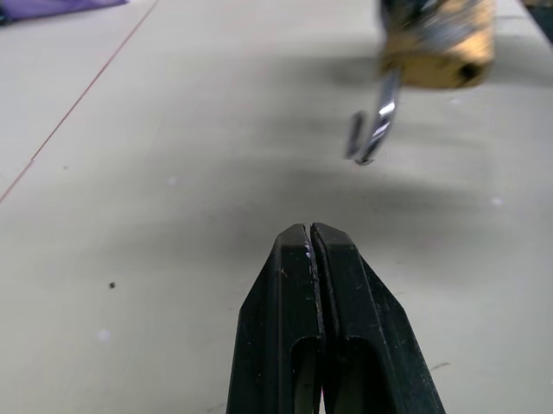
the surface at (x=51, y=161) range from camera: 23 cm.
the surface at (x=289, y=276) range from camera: 7 cm.
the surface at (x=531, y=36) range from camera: 30 cm.
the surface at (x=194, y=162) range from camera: 21 cm.
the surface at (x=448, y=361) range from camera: 13 cm.
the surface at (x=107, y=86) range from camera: 28 cm.
